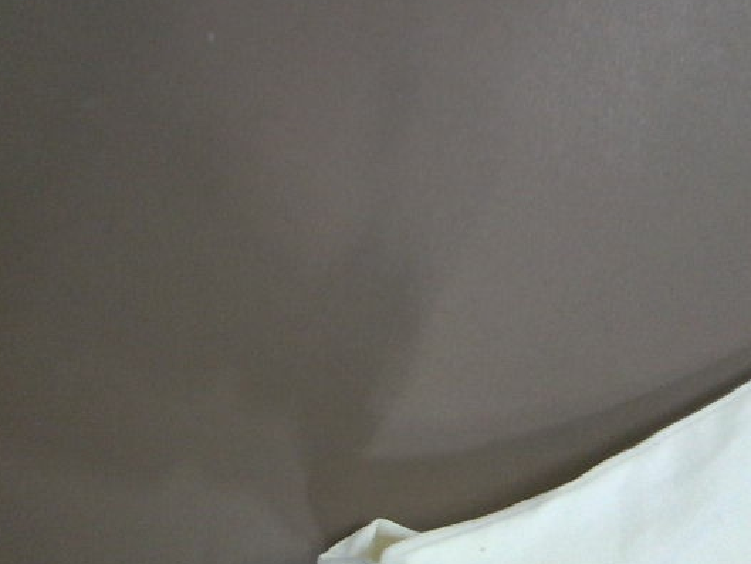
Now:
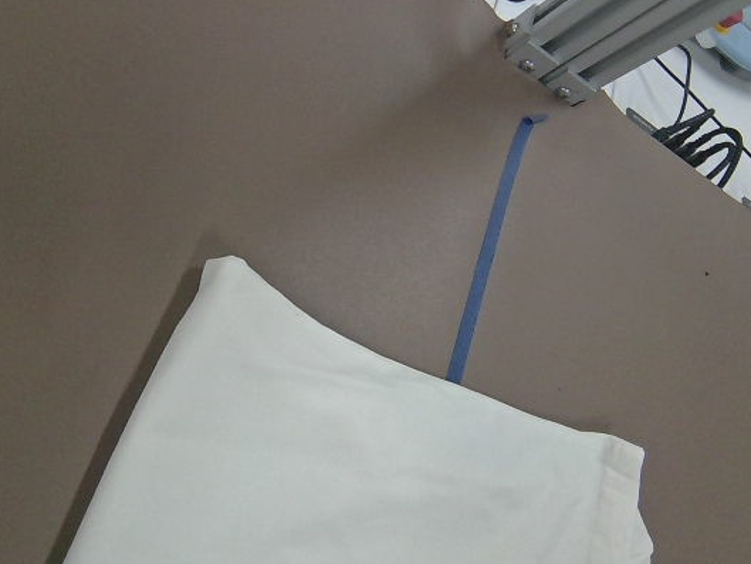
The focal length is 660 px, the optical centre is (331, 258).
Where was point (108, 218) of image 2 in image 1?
out of view
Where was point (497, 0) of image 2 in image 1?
out of view
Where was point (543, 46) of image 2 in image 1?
out of view
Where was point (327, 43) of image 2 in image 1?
out of view
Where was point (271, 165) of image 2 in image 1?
out of view
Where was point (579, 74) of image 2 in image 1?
out of view
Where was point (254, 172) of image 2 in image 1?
out of view
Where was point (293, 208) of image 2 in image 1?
out of view
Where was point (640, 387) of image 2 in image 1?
out of view
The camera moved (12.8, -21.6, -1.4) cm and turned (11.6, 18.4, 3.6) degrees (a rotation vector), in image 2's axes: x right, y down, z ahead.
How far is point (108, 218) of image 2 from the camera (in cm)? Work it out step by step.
Match in image 1: out of view, so can't triangulate
Depth by eye: about 29.6 cm
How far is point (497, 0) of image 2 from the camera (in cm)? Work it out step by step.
Match in image 1: out of view, so can't triangulate
Depth by eye: about 60.5 cm
